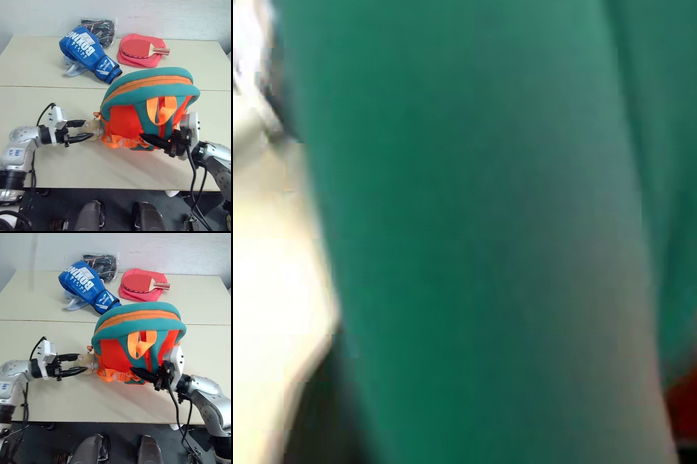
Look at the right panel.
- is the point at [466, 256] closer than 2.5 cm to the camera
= nope
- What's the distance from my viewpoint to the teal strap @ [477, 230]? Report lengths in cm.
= 5
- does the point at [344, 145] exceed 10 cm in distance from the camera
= nope
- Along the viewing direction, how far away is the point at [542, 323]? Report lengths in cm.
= 5
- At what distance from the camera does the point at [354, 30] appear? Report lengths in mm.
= 51
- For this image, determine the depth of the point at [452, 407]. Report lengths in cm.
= 6
